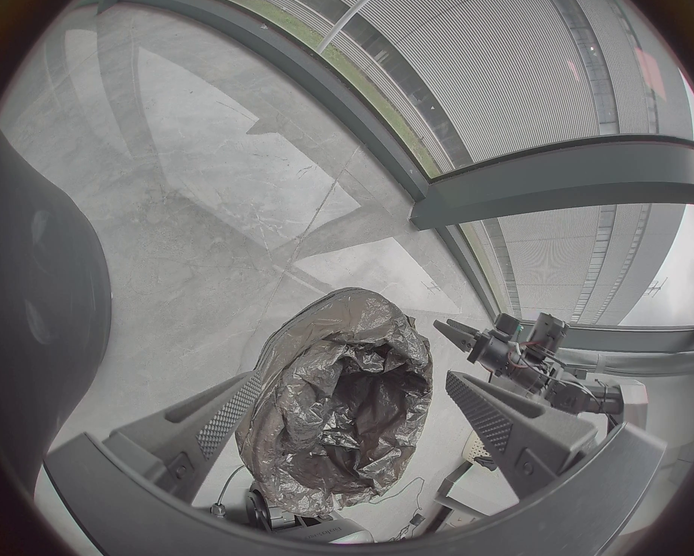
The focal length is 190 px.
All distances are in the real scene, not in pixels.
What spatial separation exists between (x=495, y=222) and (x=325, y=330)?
0.770m

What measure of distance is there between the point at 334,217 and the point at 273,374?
36.3cm

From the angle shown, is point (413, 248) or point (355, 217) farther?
point (413, 248)

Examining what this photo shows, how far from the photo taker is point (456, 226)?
2.329ft

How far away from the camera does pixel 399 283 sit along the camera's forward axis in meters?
0.562

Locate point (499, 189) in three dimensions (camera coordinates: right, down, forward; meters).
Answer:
(0.379, -0.222, 0.382)

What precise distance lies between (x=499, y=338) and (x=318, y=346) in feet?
0.962

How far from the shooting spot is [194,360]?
0.263 m

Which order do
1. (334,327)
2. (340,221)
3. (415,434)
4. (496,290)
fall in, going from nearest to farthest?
(334,327), (415,434), (340,221), (496,290)

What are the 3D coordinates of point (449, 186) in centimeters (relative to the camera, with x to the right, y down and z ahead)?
(30.9, -27.8, 51.6)

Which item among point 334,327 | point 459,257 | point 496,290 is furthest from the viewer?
point 496,290

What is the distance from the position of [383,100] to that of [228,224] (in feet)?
1.647

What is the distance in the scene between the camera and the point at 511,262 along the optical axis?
0.741 metres

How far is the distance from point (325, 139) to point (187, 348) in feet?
1.713

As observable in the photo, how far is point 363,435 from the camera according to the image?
9.21 inches

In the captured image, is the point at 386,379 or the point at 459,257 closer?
the point at 386,379

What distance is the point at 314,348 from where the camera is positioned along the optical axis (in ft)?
0.471

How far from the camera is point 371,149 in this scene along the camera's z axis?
1.624ft

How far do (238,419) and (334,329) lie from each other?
9.8 cm

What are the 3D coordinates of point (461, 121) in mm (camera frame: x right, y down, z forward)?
(291, -404, 368)

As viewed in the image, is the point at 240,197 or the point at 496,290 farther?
the point at 496,290

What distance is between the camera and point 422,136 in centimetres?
46.6

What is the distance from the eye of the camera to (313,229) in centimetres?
40.1
